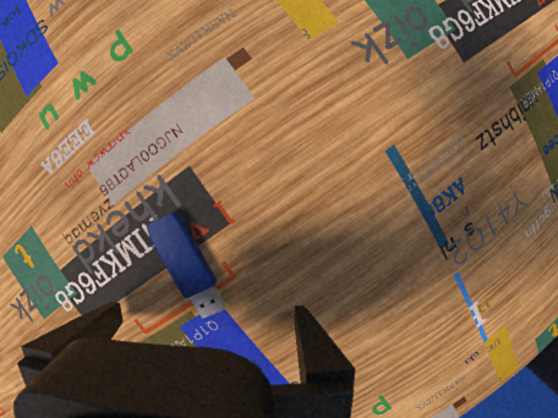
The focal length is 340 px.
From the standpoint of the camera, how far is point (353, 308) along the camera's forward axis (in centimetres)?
14.9

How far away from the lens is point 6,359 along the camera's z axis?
15.2 cm

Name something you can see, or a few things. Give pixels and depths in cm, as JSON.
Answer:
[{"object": "USB stick", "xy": [186, 263], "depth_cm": 13.6}]

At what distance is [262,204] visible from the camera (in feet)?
0.460

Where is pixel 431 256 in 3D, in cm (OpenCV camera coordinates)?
(7.1, 2.2, 14.6)

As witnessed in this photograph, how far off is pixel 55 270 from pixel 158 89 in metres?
0.104

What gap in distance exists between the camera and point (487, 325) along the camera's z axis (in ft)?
0.507

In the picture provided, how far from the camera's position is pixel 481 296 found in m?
0.151

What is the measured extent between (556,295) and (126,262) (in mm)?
243

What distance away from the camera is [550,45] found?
5.11 inches

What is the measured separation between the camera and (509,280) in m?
0.151

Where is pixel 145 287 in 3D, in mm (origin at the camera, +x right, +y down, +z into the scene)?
(-62, 37, 145)

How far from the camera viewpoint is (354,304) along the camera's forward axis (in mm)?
149

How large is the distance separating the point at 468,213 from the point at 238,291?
4.47 inches
